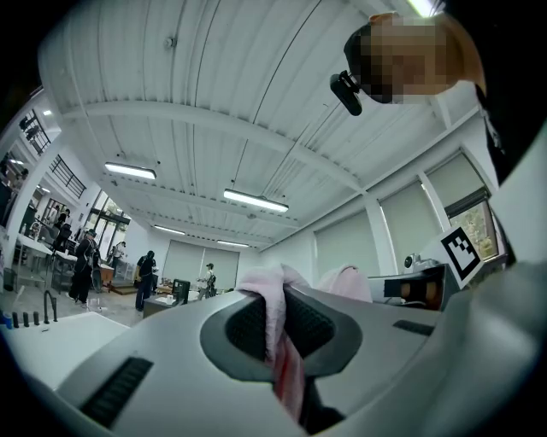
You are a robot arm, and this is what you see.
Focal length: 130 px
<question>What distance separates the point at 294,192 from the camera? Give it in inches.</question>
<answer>Around 99.9 in.</answer>
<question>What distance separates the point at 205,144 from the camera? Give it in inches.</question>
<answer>Around 62.0 in.</answer>
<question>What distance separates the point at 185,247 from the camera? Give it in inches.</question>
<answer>Around 182.2 in.</answer>
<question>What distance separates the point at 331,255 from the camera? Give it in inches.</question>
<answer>Around 110.0 in.</answer>
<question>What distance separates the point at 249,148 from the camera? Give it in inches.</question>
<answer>Around 66.1 in.</answer>
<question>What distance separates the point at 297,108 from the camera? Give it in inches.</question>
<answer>Around 46.2 in.</answer>
